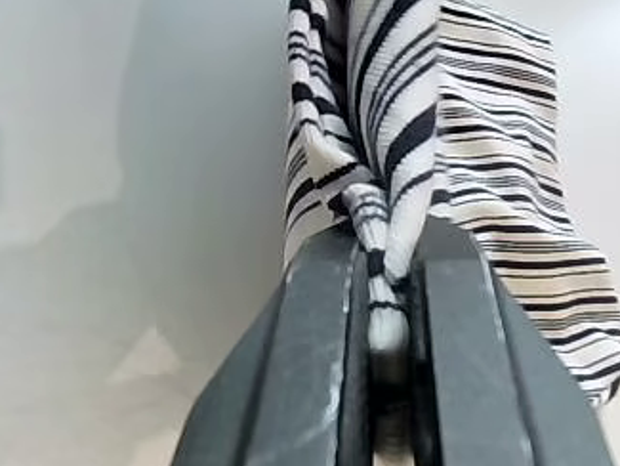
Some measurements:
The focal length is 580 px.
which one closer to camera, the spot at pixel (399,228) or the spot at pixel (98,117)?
spot at pixel (399,228)

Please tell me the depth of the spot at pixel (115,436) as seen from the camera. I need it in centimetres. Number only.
16.9

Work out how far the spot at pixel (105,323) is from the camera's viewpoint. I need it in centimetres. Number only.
17.6

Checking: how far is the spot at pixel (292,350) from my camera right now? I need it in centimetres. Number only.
6.6

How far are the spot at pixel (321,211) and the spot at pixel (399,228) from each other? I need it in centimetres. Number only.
1.7

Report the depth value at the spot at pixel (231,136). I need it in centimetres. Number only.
21.6

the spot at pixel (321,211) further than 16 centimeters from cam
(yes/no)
no

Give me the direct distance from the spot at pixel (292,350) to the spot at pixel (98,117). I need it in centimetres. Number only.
15.0

